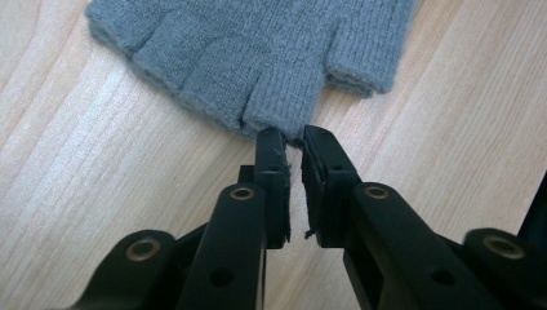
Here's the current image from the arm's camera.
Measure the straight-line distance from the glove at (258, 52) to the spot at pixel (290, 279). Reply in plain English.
9.6 cm
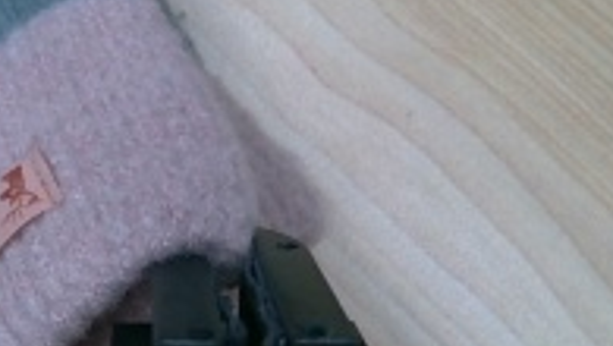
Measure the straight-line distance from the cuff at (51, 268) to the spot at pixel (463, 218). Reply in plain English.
10.8 cm
